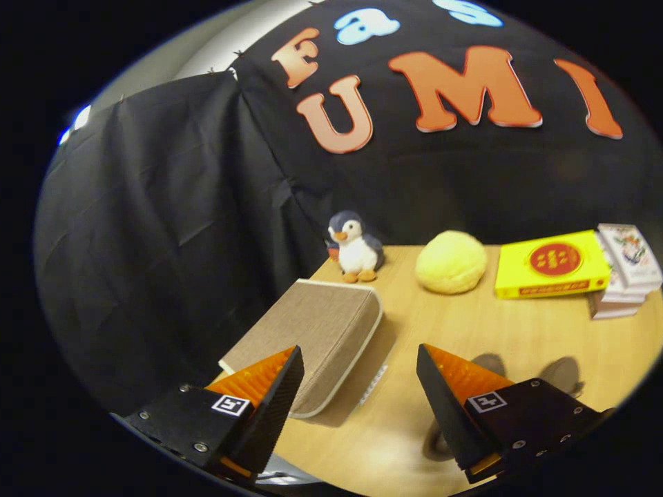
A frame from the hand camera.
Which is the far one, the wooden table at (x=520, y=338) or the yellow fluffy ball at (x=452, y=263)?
The yellow fluffy ball

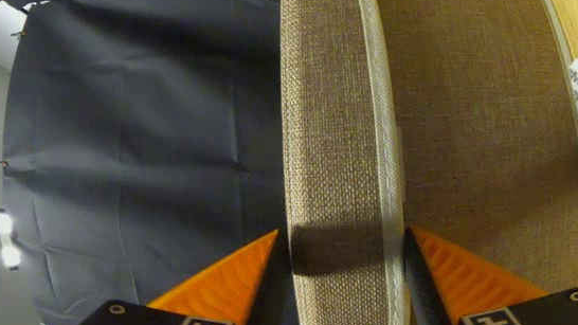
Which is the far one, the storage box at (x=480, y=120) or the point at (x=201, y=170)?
The point at (x=201, y=170)

